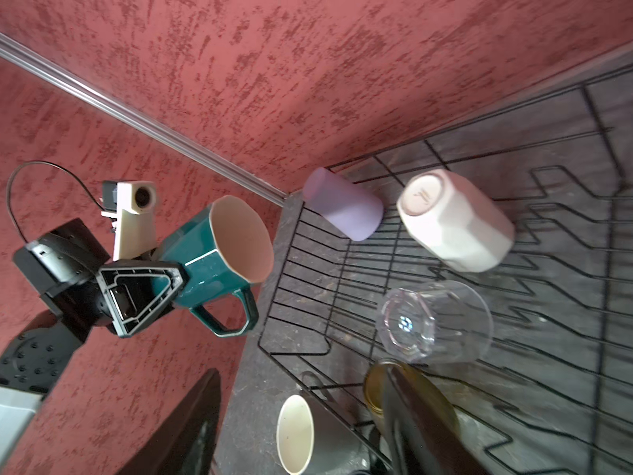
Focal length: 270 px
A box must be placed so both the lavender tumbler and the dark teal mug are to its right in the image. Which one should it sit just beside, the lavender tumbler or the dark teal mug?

the dark teal mug

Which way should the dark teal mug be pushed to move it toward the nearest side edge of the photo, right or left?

left

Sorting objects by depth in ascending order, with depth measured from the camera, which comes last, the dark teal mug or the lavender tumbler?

the lavender tumbler

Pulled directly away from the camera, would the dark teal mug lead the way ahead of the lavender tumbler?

no

